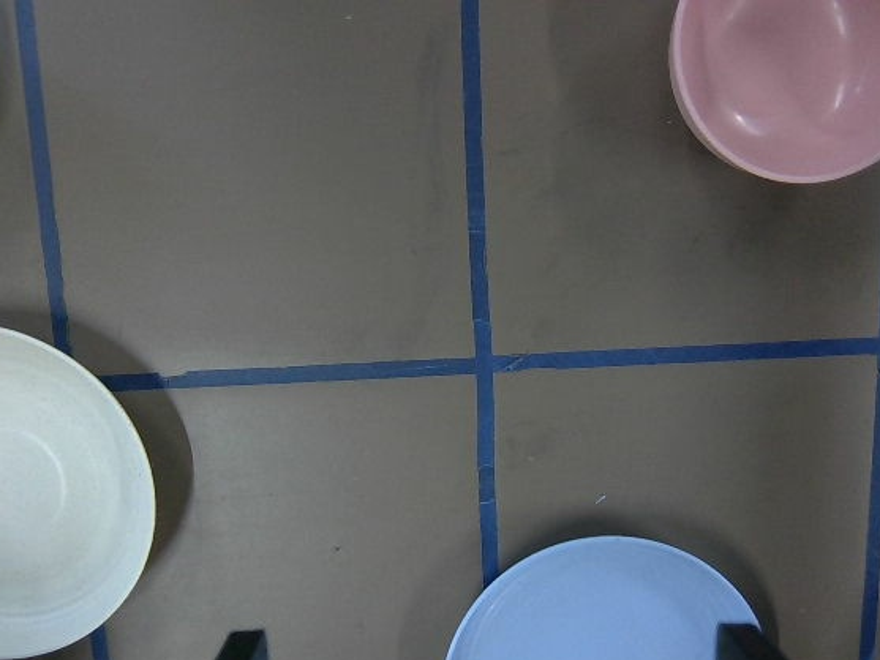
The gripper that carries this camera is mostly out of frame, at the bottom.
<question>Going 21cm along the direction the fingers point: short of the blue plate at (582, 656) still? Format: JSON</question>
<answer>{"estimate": true}</answer>
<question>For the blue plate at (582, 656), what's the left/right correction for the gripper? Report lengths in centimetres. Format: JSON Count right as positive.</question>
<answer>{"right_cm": 8.1}</answer>
